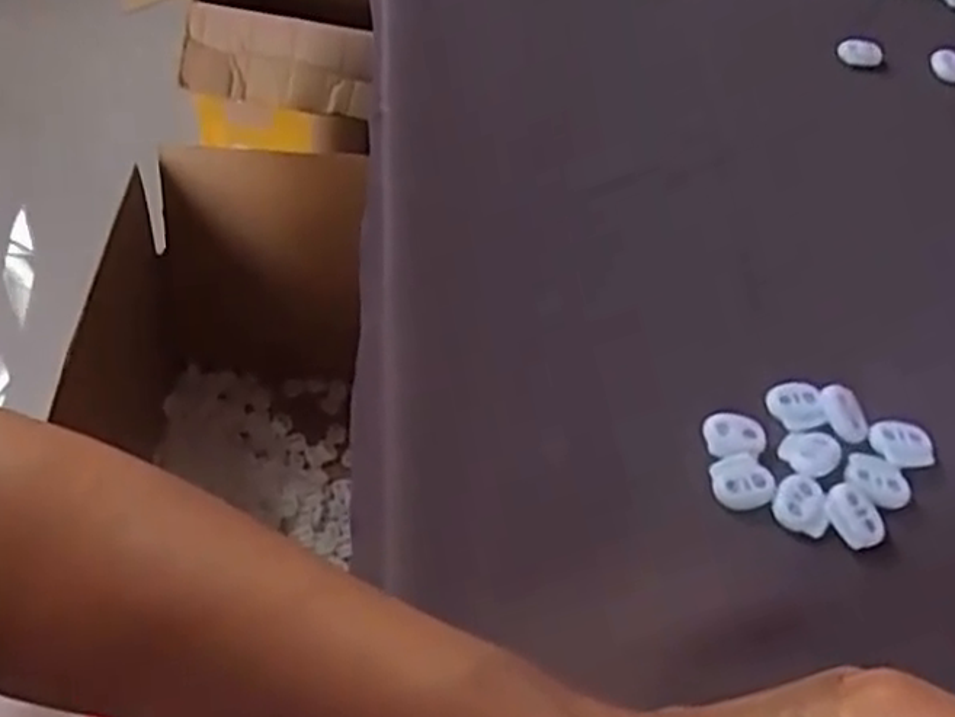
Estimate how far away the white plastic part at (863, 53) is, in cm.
54.2
